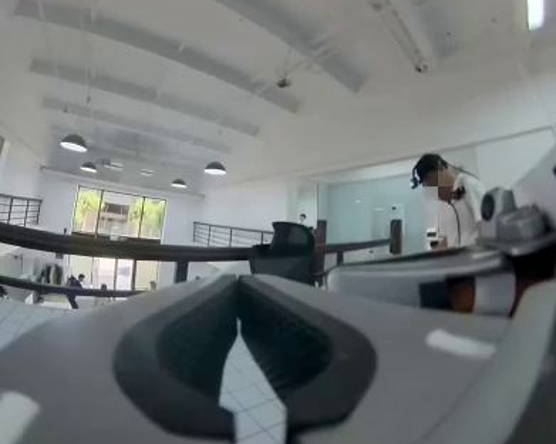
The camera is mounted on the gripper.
[request] How far away from the viewer does point x=189, y=147 sit? Round it. Write numbers in words.
[reply] five hundred ten centimetres
[request] What is the Euclidean distance between point x=172, y=191 and point x=158, y=54? Round it. Write numbers in words.
[reply] three hundred ninety-five centimetres
[request] camera to point x=369, y=20 distance pls
Round it. Write numbers in words.
[reply] one hundred ninety-one centimetres
